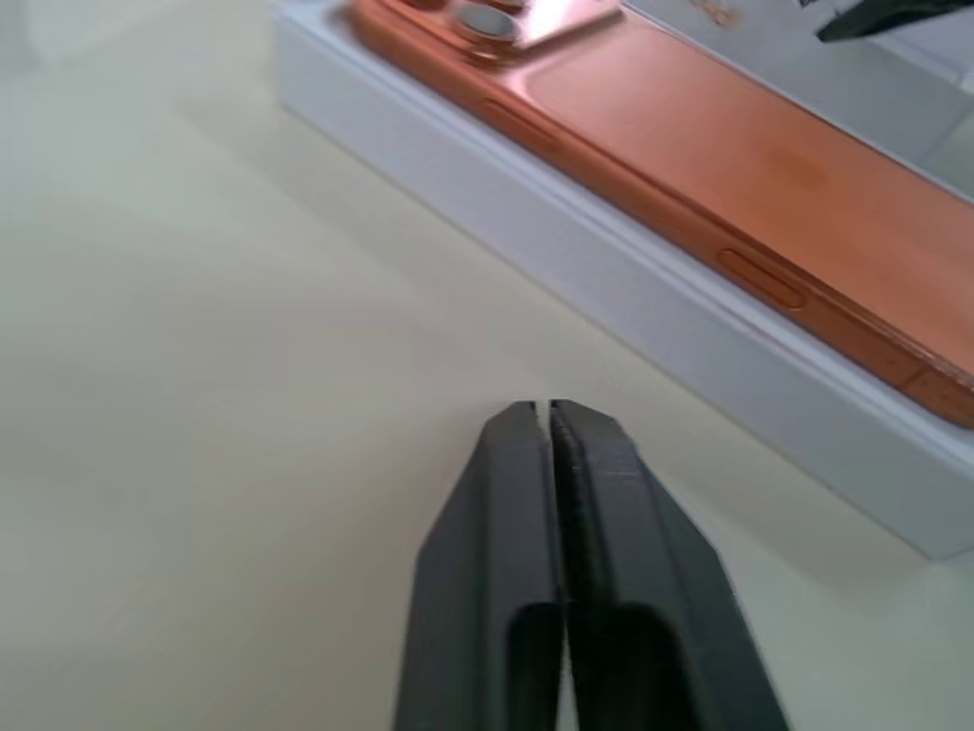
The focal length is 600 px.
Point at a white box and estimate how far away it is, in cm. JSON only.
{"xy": [888, 456], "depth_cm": 10.4}
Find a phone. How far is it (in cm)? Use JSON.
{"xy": [857, 247], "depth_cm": 11.1}
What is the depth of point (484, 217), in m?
0.126
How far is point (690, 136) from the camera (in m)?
0.121
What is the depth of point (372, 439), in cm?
9.6
